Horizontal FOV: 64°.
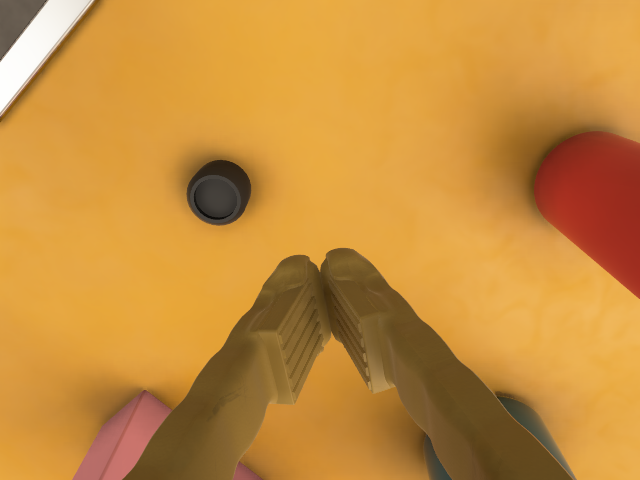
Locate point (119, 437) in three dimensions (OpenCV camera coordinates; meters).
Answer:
(-0.124, 0.122, 0.315)

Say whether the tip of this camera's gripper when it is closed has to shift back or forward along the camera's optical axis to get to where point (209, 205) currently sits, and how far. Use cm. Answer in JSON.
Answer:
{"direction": "forward", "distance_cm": 11.1}

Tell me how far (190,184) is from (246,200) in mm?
32

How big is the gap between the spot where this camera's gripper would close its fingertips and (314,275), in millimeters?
16

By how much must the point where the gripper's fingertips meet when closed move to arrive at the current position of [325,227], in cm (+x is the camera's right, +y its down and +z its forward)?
(0.1, -2.6, 13.5)

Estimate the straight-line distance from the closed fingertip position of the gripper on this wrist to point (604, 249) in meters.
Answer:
0.132

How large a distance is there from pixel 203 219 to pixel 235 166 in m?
0.036

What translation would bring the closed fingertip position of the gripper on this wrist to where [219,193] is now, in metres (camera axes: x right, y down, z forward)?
(-0.058, -0.044, 0.108)

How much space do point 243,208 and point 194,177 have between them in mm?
31

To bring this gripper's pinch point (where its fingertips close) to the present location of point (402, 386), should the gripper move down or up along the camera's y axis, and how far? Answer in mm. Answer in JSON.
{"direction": "down", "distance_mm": 18}

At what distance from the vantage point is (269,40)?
0.887 feet

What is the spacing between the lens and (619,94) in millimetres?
280

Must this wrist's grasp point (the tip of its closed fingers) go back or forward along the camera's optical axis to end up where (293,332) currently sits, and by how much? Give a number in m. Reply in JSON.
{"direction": "back", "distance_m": 0.032}

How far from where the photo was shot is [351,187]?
301 mm

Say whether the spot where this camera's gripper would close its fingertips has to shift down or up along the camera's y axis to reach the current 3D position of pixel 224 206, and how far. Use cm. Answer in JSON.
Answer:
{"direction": "up", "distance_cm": 3.7}

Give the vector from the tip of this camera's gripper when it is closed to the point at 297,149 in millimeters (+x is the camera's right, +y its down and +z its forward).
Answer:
(-15, -70, 117)

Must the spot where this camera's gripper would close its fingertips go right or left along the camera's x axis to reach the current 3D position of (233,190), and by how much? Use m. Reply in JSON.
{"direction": "left", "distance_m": 0.050}

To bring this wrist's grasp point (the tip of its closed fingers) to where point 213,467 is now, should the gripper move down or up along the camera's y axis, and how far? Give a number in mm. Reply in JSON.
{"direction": "down", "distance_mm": 31}

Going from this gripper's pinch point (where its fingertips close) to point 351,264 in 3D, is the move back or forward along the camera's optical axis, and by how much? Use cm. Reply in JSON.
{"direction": "back", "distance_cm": 1.9}

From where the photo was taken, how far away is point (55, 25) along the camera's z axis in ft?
0.867
